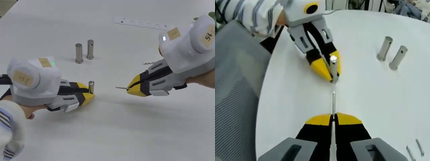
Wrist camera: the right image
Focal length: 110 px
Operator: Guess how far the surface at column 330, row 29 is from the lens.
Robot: ~31.9 cm
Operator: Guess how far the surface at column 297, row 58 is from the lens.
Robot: ~25.8 cm
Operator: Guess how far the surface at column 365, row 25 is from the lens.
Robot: ~32.8 cm
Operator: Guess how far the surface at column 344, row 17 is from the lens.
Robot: ~36.3 cm
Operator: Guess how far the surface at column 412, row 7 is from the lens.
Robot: ~106.4 cm
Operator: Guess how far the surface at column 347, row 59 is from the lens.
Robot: ~24.5 cm
